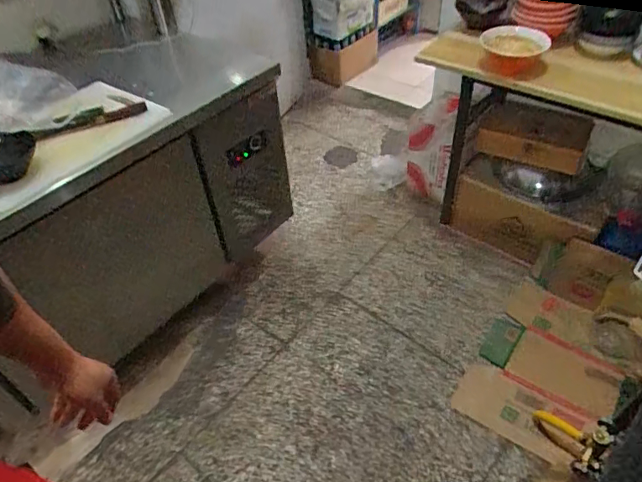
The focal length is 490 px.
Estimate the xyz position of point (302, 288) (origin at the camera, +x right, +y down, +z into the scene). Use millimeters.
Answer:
(-72, 185, 1901)

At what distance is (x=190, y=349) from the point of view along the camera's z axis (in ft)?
5.632

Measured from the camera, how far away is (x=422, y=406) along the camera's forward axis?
1.559m

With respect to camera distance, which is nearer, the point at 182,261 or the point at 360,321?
the point at 182,261

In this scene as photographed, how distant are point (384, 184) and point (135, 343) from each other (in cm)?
129.4

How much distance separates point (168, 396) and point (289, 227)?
2.716 ft

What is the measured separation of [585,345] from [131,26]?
1.946 meters

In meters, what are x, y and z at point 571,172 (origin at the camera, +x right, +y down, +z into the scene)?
(0.966, -0.264, 1.880)

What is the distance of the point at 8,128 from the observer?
104.7 cm

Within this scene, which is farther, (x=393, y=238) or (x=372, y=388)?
(x=393, y=238)

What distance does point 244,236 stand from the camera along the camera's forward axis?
1.911 meters

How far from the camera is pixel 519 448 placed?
1383 mm

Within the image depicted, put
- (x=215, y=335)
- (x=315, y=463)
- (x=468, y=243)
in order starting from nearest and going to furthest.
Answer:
1. (x=315, y=463)
2. (x=215, y=335)
3. (x=468, y=243)

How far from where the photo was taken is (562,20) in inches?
61.92

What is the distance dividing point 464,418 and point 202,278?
95.6cm

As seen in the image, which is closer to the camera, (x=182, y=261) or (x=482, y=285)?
(x=182, y=261)

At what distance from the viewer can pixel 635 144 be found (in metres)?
1.743

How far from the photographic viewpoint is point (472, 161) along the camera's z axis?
186.7 cm

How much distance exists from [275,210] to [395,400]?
2.591ft

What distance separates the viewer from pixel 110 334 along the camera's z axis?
160.5cm

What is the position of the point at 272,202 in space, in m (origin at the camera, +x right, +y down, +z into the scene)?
(-0.178, -0.140, 1.779)

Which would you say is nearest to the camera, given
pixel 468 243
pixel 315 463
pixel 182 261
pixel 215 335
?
pixel 315 463

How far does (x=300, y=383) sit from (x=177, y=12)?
126.1 centimetres
